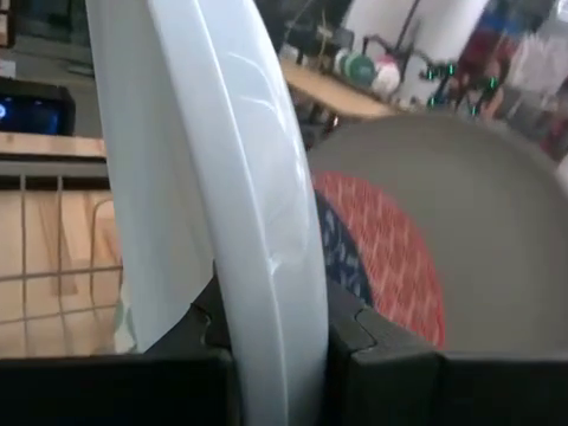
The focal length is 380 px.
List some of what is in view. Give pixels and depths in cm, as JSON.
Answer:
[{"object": "red plate", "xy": [395, 256], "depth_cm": 24.4}]

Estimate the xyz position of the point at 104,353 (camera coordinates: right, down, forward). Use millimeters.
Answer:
(-152, 119, 311)

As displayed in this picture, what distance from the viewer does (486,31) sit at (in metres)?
4.26

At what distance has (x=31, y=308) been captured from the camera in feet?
1.06

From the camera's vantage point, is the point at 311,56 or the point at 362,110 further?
the point at 311,56

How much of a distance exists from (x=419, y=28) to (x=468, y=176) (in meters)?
4.63

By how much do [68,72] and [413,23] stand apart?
3.52 m

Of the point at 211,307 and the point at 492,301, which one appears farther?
the point at 492,301

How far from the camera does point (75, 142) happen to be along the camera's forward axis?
619 mm

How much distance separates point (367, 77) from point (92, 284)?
3.12m

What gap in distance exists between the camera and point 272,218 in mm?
62

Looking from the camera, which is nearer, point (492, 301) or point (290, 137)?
point (290, 137)

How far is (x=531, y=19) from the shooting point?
418.5 centimetres

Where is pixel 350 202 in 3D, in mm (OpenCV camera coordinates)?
(46, -7, 275)

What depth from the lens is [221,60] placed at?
0.207ft

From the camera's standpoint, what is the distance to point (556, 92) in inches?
166.16

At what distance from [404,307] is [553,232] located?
0.320 feet

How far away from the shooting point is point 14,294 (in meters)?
0.33
